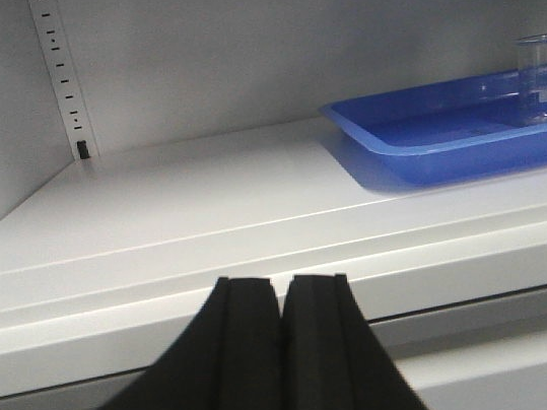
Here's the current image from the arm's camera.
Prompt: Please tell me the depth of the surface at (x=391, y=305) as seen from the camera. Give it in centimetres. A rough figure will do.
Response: 26cm

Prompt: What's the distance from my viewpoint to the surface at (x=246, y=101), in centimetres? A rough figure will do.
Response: 66cm

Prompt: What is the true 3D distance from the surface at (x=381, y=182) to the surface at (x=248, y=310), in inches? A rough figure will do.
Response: 11in

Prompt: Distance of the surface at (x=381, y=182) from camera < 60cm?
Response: Yes

